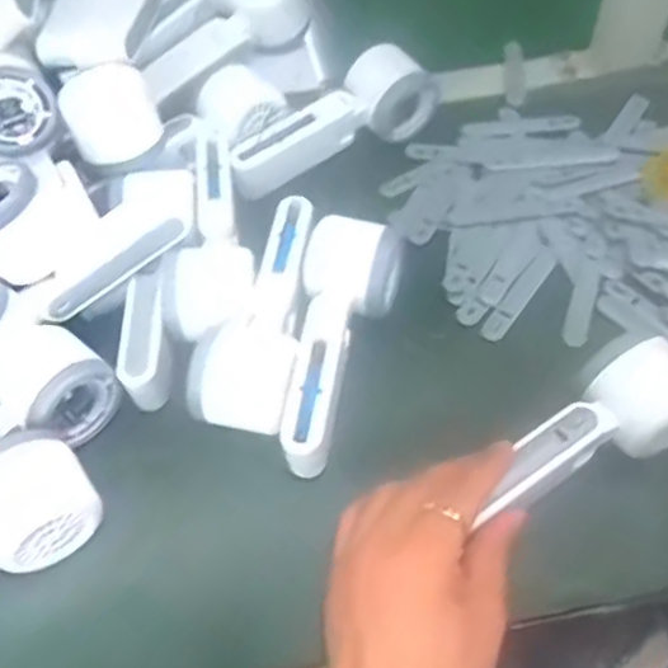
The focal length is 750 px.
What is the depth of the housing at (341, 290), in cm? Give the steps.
Edges: (361, 219), (309, 478)
Real span ≈ 16.2 cm
Apparent span = √((361 - 309)² + (478 - 219)²) = 264 px
Depth = focal length × real span / apparent span = 750 × 16.2 / 264 = 46.0 cm
